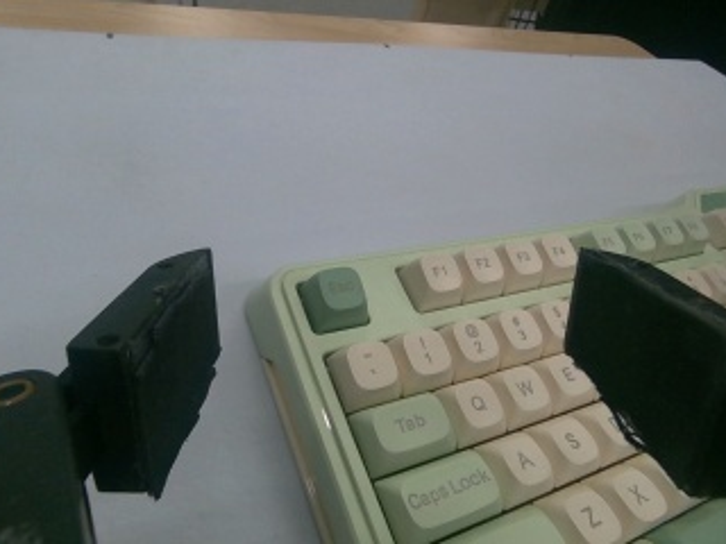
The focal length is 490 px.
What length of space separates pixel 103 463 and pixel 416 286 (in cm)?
11.9

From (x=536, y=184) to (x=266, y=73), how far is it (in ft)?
0.60

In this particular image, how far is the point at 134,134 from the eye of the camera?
24.2 cm

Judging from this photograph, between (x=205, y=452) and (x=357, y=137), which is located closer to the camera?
(x=205, y=452)

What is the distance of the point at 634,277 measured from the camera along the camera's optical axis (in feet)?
0.28

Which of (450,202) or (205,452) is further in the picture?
(450,202)

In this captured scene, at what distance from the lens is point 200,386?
8.6cm

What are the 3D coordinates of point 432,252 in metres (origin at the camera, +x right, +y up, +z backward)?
(0.025, 0.007, -0.184)

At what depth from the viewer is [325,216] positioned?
23.5 cm

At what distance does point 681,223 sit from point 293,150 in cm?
19.1

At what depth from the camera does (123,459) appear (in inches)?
2.63

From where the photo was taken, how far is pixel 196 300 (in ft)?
0.28

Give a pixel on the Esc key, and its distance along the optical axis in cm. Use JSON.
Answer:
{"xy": [336, 298], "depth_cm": 15.2}

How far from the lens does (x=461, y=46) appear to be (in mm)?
456

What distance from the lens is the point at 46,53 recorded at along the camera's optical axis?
0.890ft

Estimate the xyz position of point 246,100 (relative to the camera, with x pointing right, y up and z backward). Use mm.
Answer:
(-69, 101, -286)

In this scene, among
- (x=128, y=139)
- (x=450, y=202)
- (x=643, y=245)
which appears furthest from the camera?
(x=450, y=202)

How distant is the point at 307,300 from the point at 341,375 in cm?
2.8
